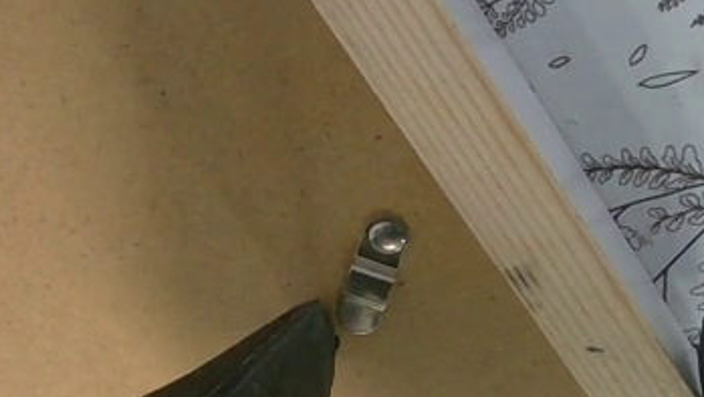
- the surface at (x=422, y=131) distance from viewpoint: 0.133 m
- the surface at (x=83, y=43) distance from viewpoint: 0.146 m
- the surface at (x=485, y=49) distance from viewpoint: 0.129 m
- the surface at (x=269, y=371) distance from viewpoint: 0.115 m
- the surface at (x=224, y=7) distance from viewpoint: 0.139 m
